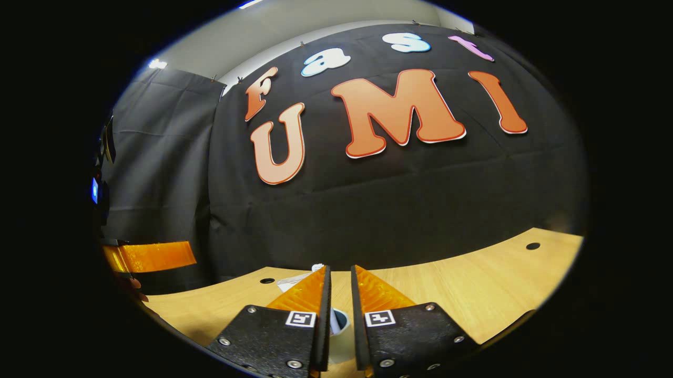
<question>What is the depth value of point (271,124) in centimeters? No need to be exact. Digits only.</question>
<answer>56</answer>
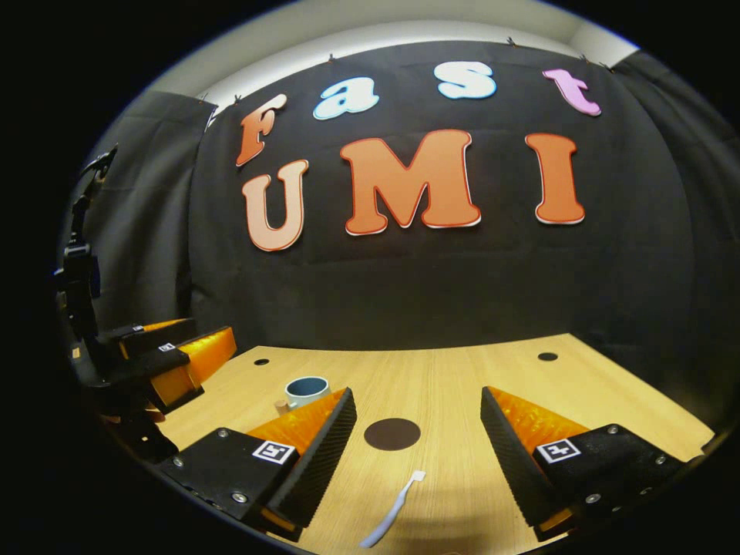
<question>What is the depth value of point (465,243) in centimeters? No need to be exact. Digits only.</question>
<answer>54</answer>
